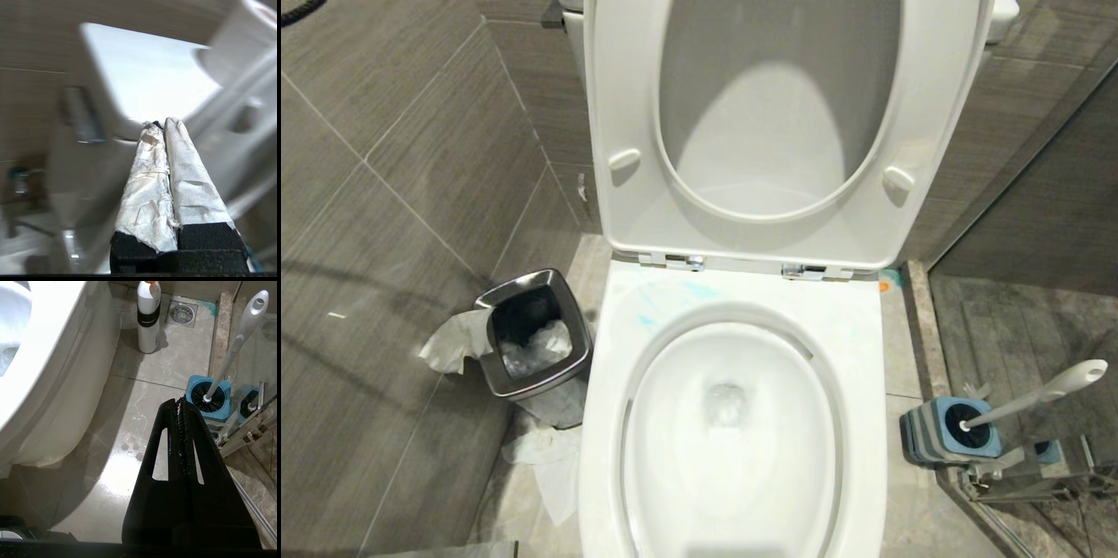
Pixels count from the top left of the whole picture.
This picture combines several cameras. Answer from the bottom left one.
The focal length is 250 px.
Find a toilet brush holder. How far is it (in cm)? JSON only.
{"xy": [208, 399], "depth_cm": 56.8}
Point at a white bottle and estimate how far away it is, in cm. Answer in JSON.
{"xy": [148, 317], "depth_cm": 64.8}
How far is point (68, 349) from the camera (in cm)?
38.1
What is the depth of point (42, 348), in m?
0.33
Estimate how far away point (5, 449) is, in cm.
34.6
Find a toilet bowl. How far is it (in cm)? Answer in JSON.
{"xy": [33, 397], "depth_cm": 33.0}
